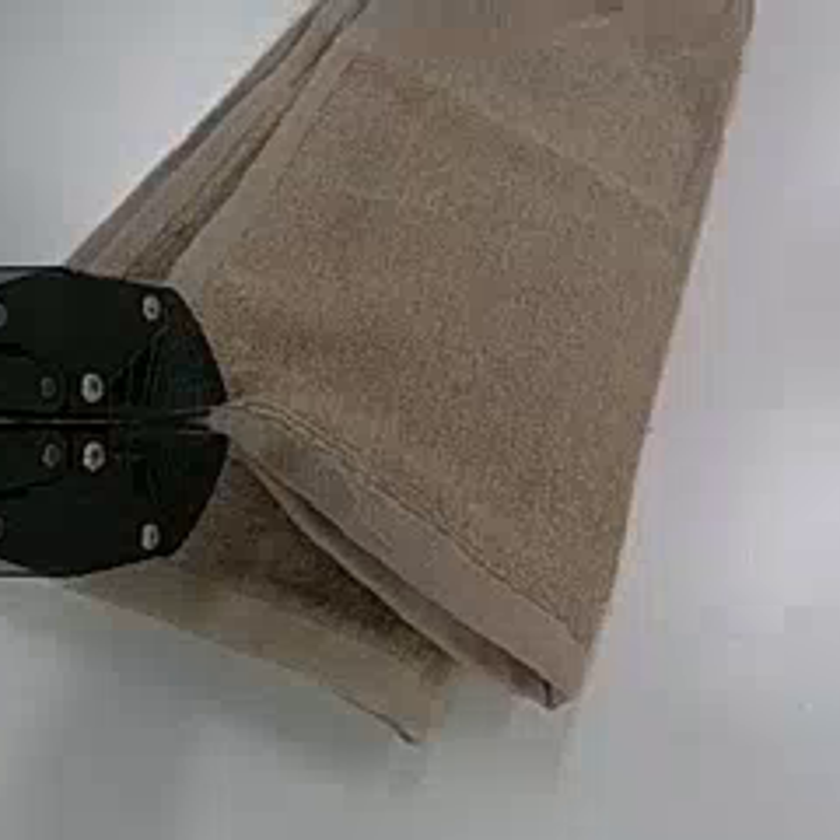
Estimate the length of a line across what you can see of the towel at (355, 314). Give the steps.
Actual span ≈ 19.9 cm
Endpoints: (82, 247), (656, 388)
Apparent span = √((656 − 82)² + (388 − 247)²) = 591 px
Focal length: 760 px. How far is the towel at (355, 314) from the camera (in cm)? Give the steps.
Depth = focal length × actual span ÷ apparent span = 760 × 19.9 ÷ 591 = 25.6 cm
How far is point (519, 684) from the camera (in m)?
0.221
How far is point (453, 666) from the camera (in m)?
0.225
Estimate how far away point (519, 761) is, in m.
0.229
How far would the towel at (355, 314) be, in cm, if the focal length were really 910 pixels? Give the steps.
Depth = focal length × actual span ÷ apparent span = 910 × 19.9 ÷ 591 = 30.6 cm
